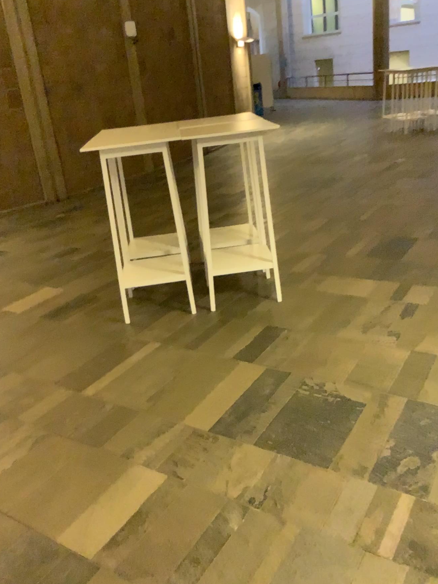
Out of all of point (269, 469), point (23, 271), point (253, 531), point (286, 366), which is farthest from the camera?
point (23, 271)

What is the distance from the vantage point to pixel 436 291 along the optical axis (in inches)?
138

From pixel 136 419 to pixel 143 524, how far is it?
2.19ft

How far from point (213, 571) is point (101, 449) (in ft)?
2.76

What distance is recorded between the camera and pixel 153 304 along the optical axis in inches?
152

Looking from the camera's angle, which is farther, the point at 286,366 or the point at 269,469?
the point at 286,366

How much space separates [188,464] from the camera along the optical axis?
88.3 inches

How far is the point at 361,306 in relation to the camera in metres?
3.43

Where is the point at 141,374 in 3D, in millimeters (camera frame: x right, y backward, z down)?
(-429, -2970, 453)

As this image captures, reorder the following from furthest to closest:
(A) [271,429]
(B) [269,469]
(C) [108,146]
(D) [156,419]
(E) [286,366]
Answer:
(C) [108,146]
(E) [286,366]
(D) [156,419]
(A) [271,429]
(B) [269,469]

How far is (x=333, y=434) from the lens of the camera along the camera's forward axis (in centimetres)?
232

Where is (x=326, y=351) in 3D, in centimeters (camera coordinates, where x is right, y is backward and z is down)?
(60, -297, 33)

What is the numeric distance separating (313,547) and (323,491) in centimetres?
25

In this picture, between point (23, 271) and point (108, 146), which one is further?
point (23, 271)

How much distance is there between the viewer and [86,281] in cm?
443

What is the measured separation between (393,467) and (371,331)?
114 cm

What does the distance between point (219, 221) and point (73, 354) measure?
1934mm

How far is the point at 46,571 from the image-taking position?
184 cm

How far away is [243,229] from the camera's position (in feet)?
14.2

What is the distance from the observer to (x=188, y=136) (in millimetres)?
3307

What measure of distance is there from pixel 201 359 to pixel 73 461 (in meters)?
0.95

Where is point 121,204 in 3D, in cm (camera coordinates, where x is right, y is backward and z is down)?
(-71, -387, -64)
